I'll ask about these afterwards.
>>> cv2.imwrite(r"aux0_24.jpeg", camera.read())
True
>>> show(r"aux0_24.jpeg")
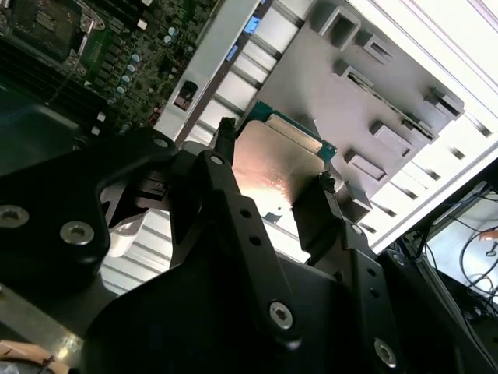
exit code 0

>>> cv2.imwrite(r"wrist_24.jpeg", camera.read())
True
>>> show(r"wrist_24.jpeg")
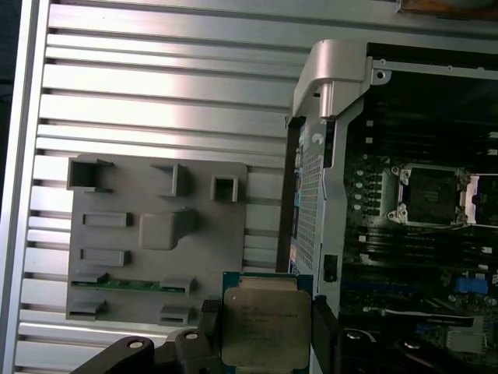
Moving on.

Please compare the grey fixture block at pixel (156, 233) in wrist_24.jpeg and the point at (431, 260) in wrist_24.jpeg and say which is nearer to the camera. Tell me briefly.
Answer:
Closer: the grey fixture block at pixel (156, 233) in wrist_24.jpeg
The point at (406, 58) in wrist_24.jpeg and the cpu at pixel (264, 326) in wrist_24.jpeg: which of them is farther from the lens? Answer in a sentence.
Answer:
I think the point at (406, 58) in wrist_24.jpeg.
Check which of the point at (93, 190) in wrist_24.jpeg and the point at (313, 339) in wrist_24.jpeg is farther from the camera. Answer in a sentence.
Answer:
The more distant is the point at (93, 190) in wrist_24.jpeg.
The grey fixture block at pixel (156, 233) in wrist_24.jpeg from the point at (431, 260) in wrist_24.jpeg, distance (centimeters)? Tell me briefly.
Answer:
Best guess: 32.4 cm.
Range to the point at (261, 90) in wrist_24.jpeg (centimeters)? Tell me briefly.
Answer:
Roughly 39.9 cm from the viewpoint.
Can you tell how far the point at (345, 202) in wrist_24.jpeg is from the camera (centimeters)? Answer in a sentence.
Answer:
It's about 22.2 cm away.
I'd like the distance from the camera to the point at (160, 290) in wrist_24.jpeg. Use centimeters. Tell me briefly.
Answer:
Looks like 36.5 cm.
